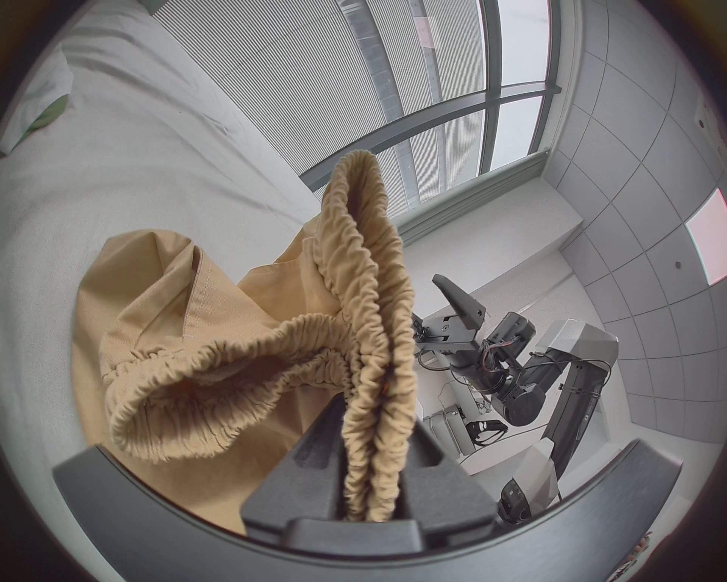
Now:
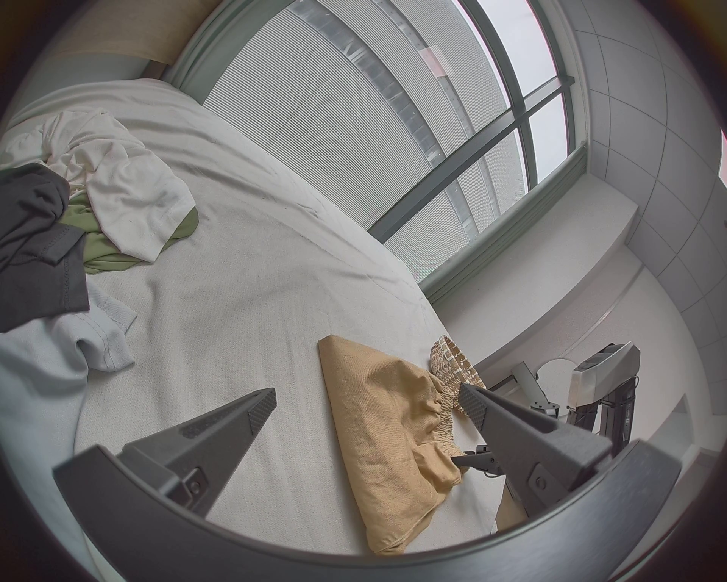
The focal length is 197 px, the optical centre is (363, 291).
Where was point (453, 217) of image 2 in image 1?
[397, 179]
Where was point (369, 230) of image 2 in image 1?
[302, 173]
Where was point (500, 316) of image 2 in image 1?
[426, 289]
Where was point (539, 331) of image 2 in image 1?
hidden
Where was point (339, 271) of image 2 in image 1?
[222, 188]
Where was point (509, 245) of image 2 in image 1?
[447, 223]
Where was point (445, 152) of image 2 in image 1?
[404, 111]
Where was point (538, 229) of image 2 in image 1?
[480, 214]
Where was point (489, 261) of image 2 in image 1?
[425, 234]
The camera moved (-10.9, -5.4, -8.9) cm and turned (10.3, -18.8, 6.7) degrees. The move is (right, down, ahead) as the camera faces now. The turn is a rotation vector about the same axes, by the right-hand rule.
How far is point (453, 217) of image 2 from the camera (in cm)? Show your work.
Match in image 1: (397, 179)
Lens distortion: too large to triangulate
Depth by eye ≈ 146.1 cm
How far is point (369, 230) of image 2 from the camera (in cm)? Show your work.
Match in image 1: (302, 173)
Lens distortion: too large to triangulate
Depth by eye ≈ 146.4 cm
